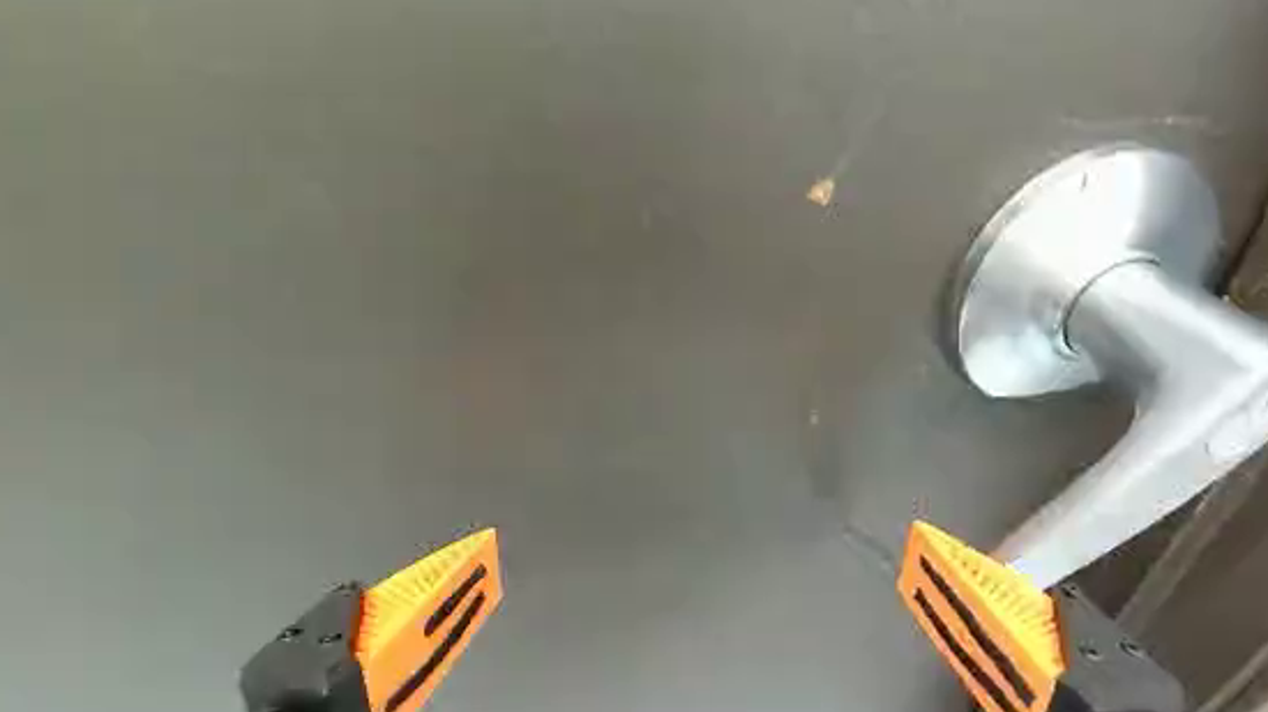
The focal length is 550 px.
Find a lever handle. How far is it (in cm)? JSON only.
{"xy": [1181, 360], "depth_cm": 13.5}
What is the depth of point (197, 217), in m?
0.13
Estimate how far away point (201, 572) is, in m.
0.18
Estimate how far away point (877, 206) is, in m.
0.15
